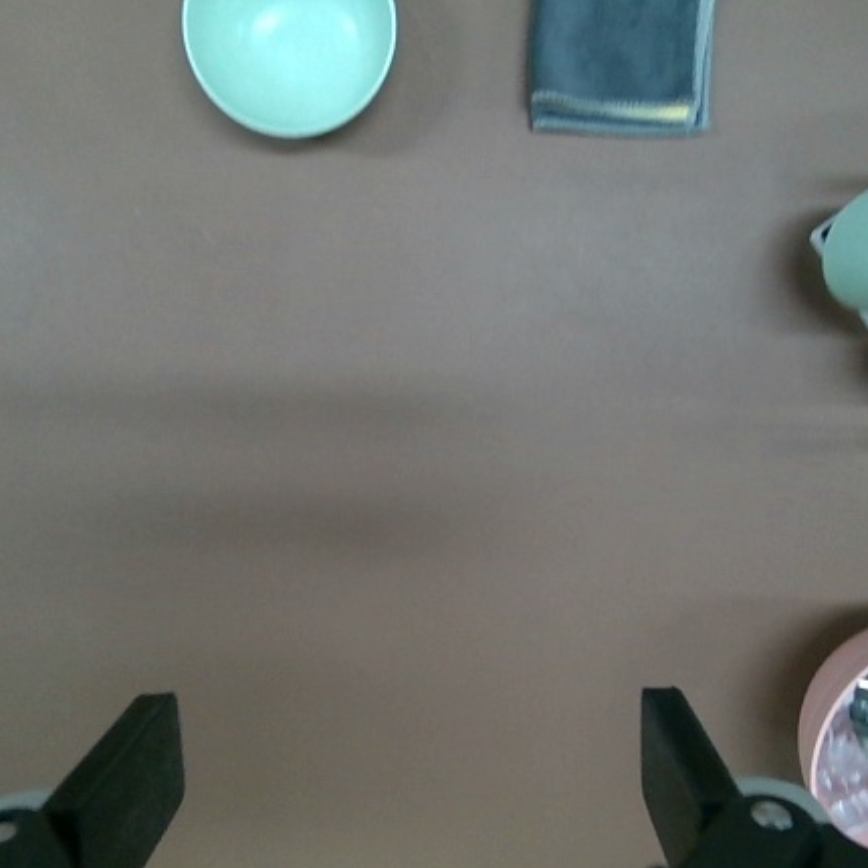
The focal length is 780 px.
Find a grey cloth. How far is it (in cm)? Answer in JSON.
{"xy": [624, 9], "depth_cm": 51.9}
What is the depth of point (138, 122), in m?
0.55
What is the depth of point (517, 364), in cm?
56.5
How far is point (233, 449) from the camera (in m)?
0.58
